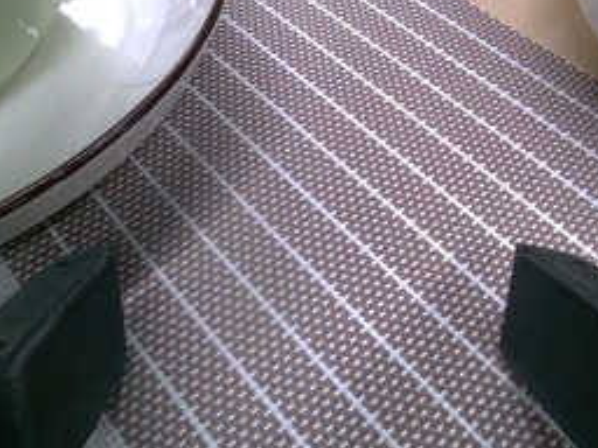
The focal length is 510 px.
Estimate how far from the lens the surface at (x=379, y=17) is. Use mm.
about 159 millimeters
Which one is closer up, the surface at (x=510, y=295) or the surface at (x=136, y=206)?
the surface at (x=510, y=295)
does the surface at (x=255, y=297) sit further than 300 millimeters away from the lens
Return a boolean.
false
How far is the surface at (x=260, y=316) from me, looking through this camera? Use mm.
about 106 millimeters
